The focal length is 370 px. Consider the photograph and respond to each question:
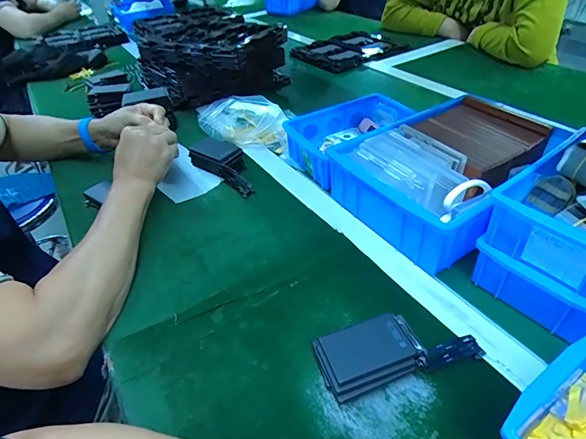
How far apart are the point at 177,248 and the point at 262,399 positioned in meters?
0.229

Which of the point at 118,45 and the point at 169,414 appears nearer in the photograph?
the point at 169,414

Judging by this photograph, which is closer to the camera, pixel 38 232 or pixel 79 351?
pixel 79 351

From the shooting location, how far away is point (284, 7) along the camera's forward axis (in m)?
1.563

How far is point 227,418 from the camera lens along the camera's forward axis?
0.321m

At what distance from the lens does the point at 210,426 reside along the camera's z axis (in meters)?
0.318

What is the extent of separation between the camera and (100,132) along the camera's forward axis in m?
0.611

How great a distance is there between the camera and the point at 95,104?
74.9 centimetres

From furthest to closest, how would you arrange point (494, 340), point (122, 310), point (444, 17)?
point (444, 17)
point (122, 310)
point (494, 340)

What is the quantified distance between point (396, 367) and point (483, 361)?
3.38 inches

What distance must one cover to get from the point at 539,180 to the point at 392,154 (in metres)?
0.172

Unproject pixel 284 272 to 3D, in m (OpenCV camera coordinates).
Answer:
(-0.010, 0.063, 0.447)

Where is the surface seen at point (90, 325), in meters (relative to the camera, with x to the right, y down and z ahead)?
(-0.192, 0.100, 0.354)

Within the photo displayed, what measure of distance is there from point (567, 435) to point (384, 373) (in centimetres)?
13.5

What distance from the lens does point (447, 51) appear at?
3.412 feet

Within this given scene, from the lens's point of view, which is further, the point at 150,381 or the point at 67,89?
the point at 67,89

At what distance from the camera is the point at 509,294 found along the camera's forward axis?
0.385 meters

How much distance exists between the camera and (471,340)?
0.362 metres

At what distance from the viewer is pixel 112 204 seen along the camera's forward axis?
46.6 cm

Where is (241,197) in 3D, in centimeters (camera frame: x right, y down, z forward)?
(-7.9, -3.3, 57.2)

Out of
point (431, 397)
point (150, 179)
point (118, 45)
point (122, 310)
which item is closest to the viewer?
point (431, 397)

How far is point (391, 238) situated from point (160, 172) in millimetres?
319

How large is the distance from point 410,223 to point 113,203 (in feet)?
1.178
